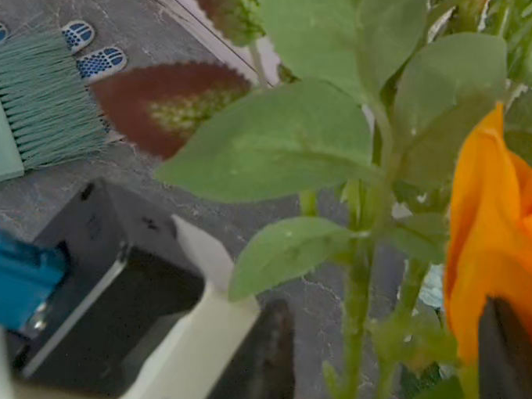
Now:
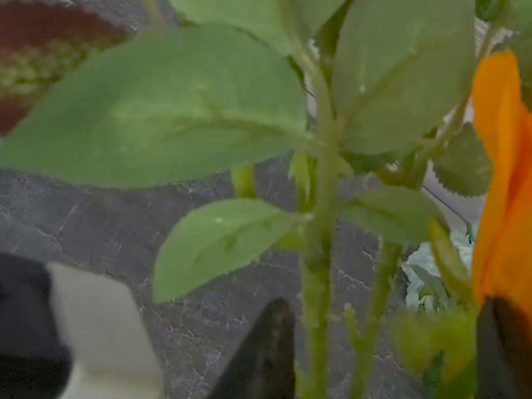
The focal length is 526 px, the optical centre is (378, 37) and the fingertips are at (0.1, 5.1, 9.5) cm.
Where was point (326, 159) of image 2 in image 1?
[382, 187]
